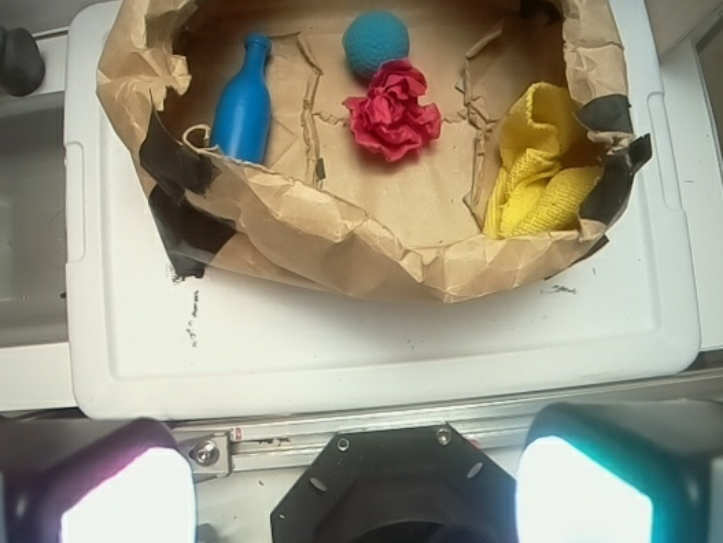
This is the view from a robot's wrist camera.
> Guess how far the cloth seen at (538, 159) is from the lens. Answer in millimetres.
About 274 mm from the camera.
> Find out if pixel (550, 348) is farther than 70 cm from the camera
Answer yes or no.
No.
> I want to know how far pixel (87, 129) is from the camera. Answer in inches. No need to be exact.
Pixel (87, 129) sits about 12 in away.
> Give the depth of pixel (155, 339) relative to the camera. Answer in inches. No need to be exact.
Pixel (155, 339) sits about 11 in away.
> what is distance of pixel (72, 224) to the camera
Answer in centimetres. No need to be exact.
It's about 29 cm away.
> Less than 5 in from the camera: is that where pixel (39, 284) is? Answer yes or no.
No.
